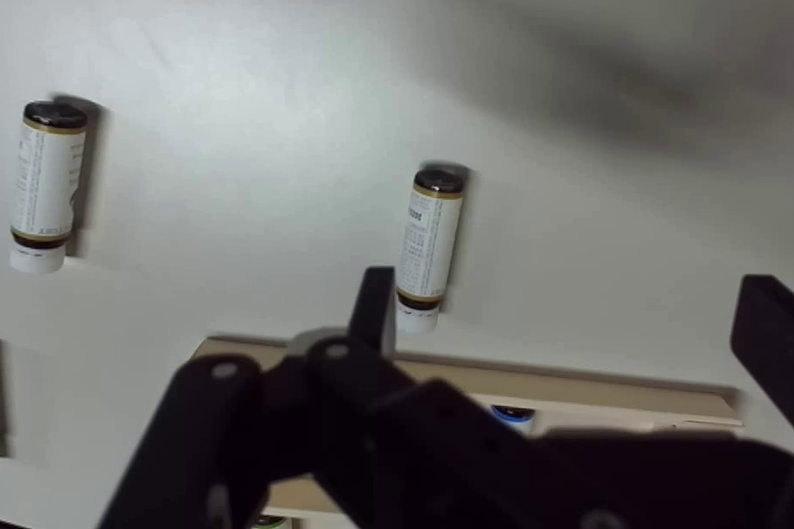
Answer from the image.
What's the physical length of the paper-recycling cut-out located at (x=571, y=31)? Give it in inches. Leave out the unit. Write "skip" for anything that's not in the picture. skip
